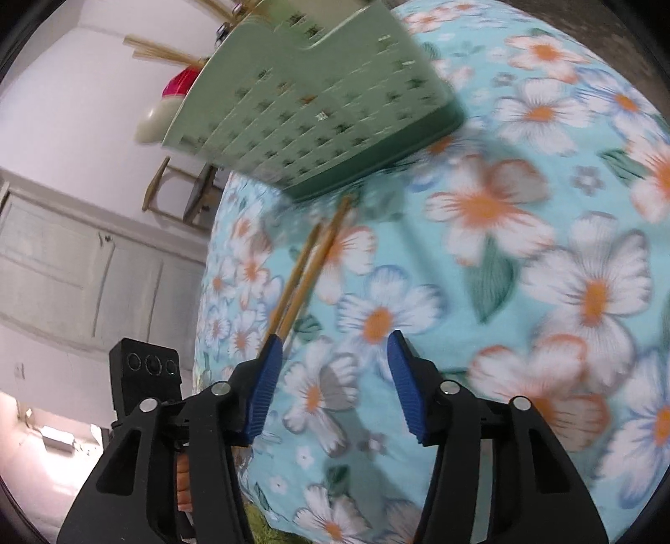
Give a pixel on any chopsticks, and its distance along the optical axis in centimetres. Answer "n/a" if you can't see it. (313, 265), 19 centimeters
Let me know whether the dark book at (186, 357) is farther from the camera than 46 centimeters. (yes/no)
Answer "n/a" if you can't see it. n/a
At which pixel can you see the tablecloth, and how far away, in centimetres? Answer "n/a" if you can't see it. (544, 272), 9 centimeters
Camera distance of the surface at (302, 406), in centimetres? No need to be exact. 16
camera to the basket at (318, 100) distance pls
Measure in centimetres. No need to be exact. Answer "n/a" if you can't see it. 14
If I'm looking through this camera, how far away is the surface at (182, 312), in centimetres? No need to be exact. 161
